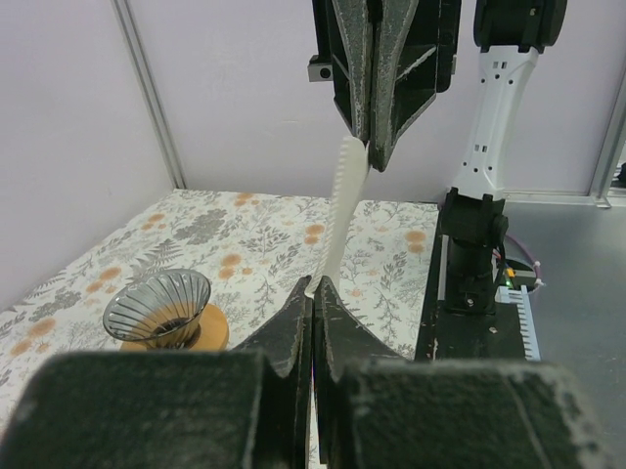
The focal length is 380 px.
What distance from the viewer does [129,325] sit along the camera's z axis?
40.9cm

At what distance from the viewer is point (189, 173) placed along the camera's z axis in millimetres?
1073

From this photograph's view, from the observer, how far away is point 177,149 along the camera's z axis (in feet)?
3.417

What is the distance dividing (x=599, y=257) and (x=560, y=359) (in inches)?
9.82

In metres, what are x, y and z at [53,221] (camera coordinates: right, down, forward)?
(-0.530, -0.029, 0.757)

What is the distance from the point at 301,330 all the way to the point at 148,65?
3.382ft

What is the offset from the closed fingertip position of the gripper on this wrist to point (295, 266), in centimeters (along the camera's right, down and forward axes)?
(-4.0, 3.6, 54.8)

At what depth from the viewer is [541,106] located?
28.80 inches

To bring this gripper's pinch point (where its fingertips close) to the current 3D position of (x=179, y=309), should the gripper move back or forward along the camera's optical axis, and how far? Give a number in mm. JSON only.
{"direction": "forward", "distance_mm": 304}

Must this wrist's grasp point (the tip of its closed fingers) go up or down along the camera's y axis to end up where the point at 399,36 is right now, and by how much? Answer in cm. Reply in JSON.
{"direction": "up", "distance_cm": 9.8}

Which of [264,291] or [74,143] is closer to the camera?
[264,291]

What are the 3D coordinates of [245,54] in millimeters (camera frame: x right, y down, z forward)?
(-165, -406, 851)

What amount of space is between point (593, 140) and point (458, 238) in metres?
0.416

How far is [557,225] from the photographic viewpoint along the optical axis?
28.15 inches

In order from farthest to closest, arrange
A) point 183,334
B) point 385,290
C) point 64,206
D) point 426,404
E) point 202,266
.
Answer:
1. point 64,206
2. point 202,266
3. point 385,290
4. point 183,334
5. point 426,404

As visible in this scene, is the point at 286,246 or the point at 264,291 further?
the point at 286,246

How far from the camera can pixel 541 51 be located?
1.512ft

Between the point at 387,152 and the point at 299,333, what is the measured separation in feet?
0.304

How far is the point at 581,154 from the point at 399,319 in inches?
21.02

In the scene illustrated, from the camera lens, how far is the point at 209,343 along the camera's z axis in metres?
0.414

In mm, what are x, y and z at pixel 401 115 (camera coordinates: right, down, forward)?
(39, -56, 180)

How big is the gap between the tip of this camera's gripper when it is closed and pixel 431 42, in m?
0.131

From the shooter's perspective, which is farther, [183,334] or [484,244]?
[484,244]

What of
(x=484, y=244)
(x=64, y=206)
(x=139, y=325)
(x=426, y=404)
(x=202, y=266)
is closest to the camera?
(x=426, y=404)

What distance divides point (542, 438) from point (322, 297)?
9.0cm

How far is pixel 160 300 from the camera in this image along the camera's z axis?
447mm

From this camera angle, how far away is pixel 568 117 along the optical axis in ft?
2.391
